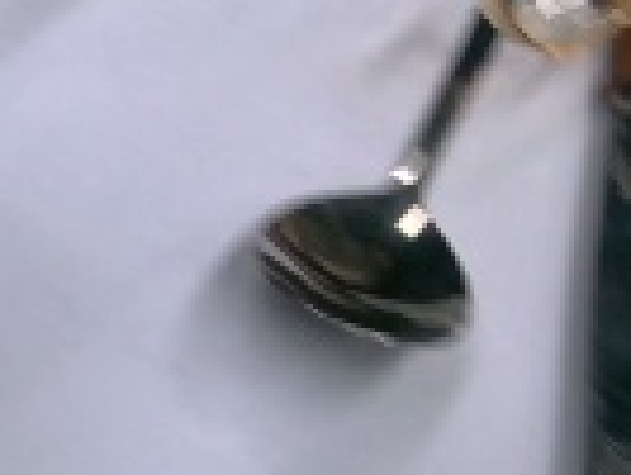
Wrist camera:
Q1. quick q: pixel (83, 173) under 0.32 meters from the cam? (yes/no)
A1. Yes.

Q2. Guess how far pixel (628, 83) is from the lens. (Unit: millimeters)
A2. It's about 229 millimeters away.

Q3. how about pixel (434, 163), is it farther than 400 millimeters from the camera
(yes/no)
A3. No.

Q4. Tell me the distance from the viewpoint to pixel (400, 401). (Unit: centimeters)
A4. Pixel (400, 401) sits about 17.8 centimeters away.

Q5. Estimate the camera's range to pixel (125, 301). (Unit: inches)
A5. Roughly 6.9 inches from the viewpoint.

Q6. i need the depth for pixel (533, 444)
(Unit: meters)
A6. Maybe 0.180 meters.

